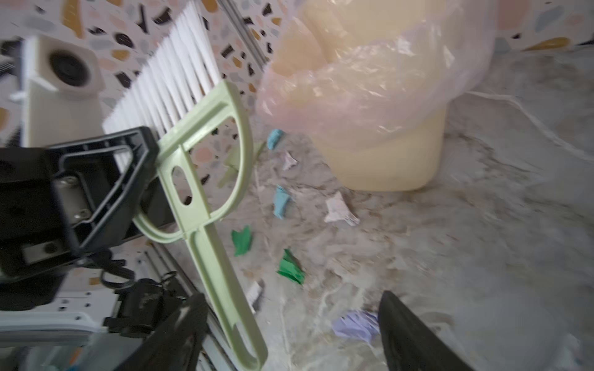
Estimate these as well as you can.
Operator: Relative to the lilac scrap near 357,325, is a leftward gripper move in the camera view a move away from or toward it?
Robot: away from
Operator: If someone wants the gripper to touch the lilac scrap near 357,325, which way, left or right, should they move it in the camera's view?
Robot: right
Operator: Annotating this image, I draw a line starting at the gripper and ending at the white printed scrap near 339,213. Does it head right or left?
Robot: right
